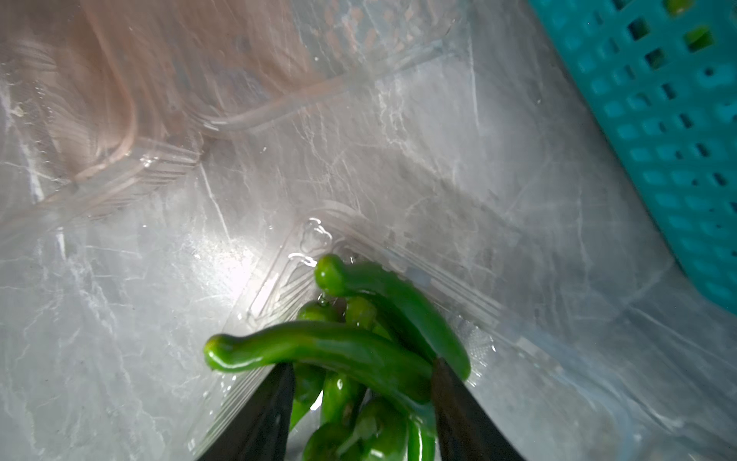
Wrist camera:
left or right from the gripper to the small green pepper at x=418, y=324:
Right
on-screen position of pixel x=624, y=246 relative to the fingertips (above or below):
Above
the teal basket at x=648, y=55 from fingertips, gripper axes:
Right by 0.099 m, up by 0.097 m and forward by 0.043 m
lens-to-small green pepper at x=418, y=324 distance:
0.111 m
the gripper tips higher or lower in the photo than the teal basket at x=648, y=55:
Lower
